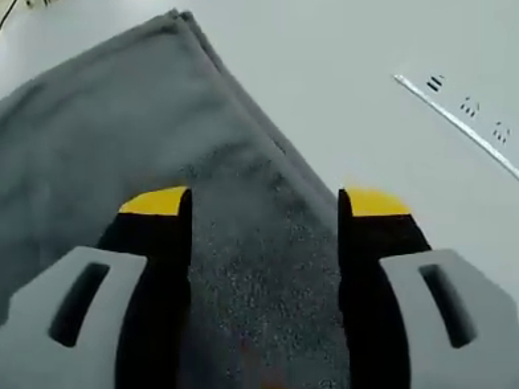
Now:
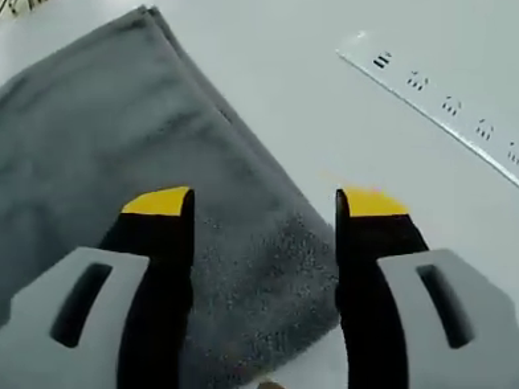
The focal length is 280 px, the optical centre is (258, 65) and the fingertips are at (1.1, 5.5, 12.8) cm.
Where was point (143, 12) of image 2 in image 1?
[175, 17]
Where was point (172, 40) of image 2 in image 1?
[208, 49]
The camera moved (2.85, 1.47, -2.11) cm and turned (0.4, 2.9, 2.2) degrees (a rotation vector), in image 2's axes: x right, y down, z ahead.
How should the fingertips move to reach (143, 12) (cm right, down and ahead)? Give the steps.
Match in image 1: (175, 17)
Lens distortion: too large to triangulate
Estimated depth ≈ 31.5 cm
Right of the camera ≈ -13.9 cm
Down from the camera ≈ -6.4 cm
From the fingertips = (right, down, depth) - fingertips = (-13.9, -6.4, 31.5) - (1.1, 5.5, 12.8) = (-15.0, -11.9, 18.7) cm
If I closed now, would that point be between the fingertips? no
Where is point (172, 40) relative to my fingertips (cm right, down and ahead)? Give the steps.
Match in image 1: (208, 49)
Lens distortion: too large to triangulate
Estimated depth ≈ 29.7 cm
Right of the camera ≈ -9.4 cm
Down from the camera ≈ -2.8 cm
From the fingertips = (right, down, depth) - fingertips = (-9.4, -2.8, 29.7) - (1.1, 5.5, 12.8) = (-10.5, -8.3, 16.9) cm
If I closed now, would that point be between the fingertips? no
